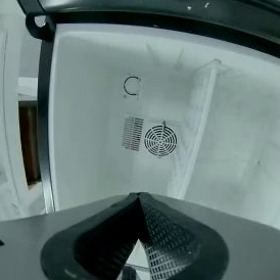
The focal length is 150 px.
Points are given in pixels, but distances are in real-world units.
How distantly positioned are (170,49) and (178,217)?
162 mm

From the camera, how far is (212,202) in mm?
423

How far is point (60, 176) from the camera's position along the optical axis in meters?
0.223

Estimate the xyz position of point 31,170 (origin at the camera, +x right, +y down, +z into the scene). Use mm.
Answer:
(-1536, 470, 1942)

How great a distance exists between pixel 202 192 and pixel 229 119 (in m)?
0.215

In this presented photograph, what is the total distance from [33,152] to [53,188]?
2176 millimetres

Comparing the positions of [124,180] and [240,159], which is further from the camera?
[124,180]

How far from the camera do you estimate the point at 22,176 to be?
5.578ft

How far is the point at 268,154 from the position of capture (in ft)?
0.969

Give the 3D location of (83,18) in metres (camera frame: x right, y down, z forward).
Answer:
(-0.062, -0.128, 0.129)

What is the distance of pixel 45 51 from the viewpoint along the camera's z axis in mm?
149

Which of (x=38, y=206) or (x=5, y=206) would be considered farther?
(x=38, y=206)

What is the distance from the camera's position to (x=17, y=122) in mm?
1475

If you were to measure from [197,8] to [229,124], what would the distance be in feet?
1.024

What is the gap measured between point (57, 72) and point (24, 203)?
240.6cm

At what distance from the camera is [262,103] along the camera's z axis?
307 mm

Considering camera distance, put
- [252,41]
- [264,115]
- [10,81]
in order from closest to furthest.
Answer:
1. [252,41]
2. [264,115]
3. [10,81]

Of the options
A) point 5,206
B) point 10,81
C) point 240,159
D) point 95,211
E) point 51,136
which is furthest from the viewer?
point 5,206

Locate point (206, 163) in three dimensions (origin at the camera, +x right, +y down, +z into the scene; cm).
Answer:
(17.2, 6.2, 38.4)

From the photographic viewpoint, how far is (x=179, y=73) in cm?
31.6

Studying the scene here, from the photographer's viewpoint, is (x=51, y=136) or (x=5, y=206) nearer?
(x=51, y=136)

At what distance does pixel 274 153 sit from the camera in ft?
0.902

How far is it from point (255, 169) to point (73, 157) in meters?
0.408
